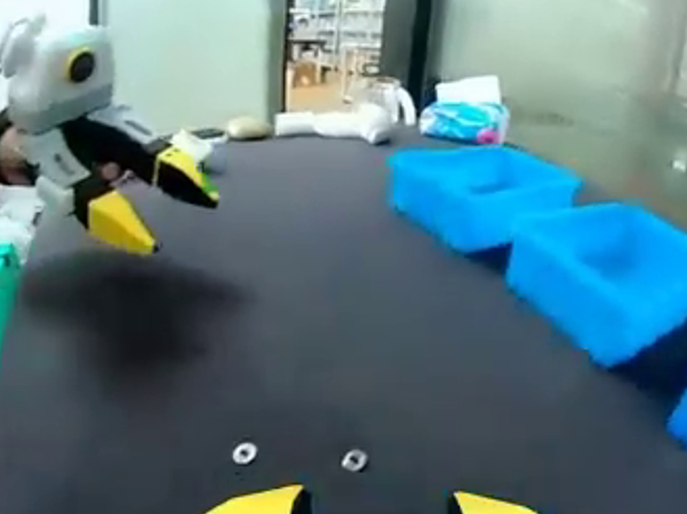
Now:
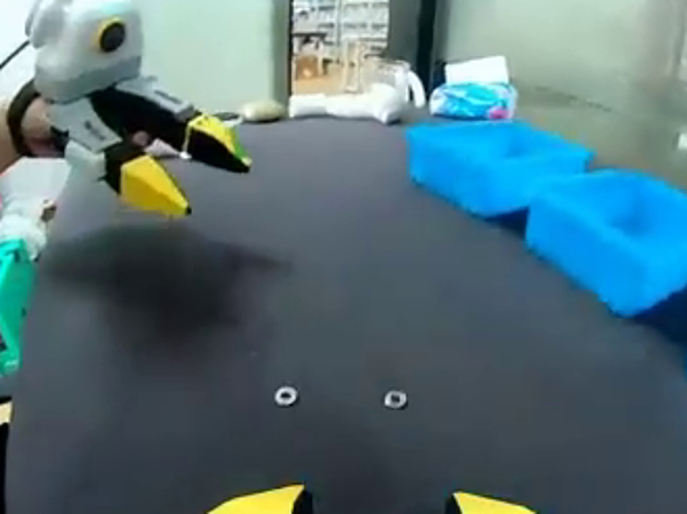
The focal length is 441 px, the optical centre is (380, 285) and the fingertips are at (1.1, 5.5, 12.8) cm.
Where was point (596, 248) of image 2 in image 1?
[575, 291]
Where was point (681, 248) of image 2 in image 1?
[671, 289]
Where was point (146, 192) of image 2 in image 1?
[114, 228]
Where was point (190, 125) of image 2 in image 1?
[159, 158]
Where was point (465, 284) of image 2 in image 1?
[439, 328]
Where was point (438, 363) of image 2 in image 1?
[408, 406]
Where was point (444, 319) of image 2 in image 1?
[414, 368]
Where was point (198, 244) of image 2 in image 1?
[172, 273]
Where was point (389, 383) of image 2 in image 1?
[355, 432]
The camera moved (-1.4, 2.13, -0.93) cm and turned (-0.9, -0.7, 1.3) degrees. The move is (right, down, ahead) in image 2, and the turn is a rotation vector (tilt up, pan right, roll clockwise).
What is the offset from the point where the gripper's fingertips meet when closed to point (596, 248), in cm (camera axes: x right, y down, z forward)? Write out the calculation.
Match in image 1: (575, 291)
Lens distortion: too large to triangulate
Estimated depth ≈ 26.2 cm
Right of the camera ≈ 14.1 cm
Down from the camera ≈ -2.4 cm
Offset = (right, down, depth) − fingertips = (14.1, -2.4, 26.2) − (1.1, 5.5, 12.8) = (13.0, -7.9, 13.4) cm
Between the fingers? no
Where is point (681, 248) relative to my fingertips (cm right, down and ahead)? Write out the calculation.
Match in image 1: (671, 289)
Lens distortion: too large to triangulate
Estimated depth ≈ 24.3 cm
Right of the camera ≈ 20.1 cm
Down from the camera ≈ -2.4 cm
Offset = (right, down, depth) − fingertips = (20.1, -2.4, 24.3) − (1.1, 5.5, 12.8) = (19.0, -7.9, 11.5) cm
Between the fingers? no
